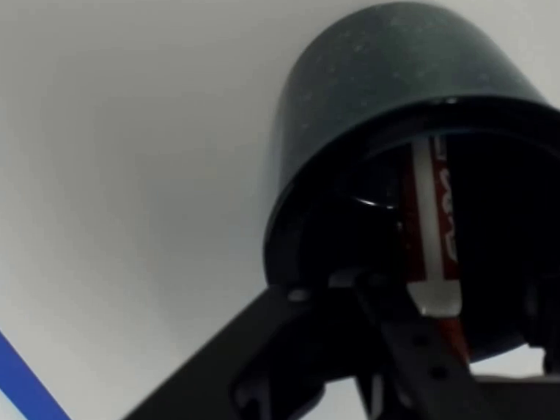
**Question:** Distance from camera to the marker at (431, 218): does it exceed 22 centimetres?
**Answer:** no

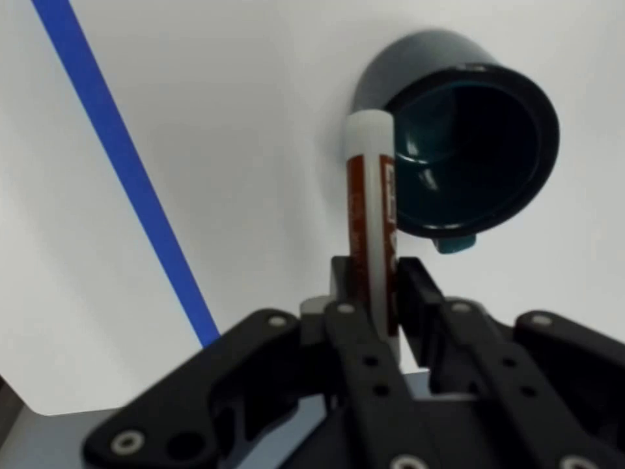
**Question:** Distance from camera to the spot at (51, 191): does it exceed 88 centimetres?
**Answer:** no

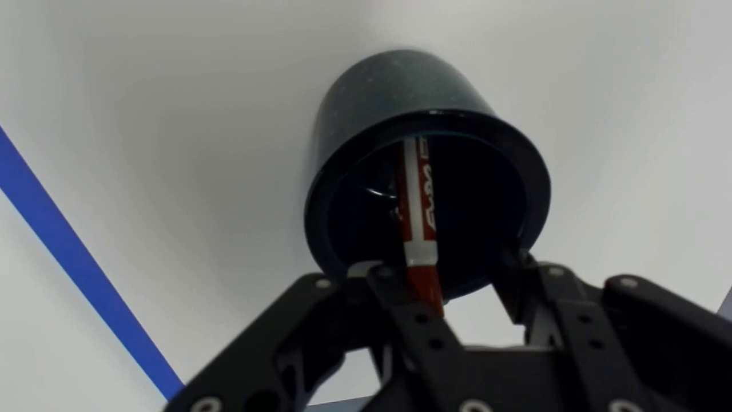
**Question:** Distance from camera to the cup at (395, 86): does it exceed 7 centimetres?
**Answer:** yes

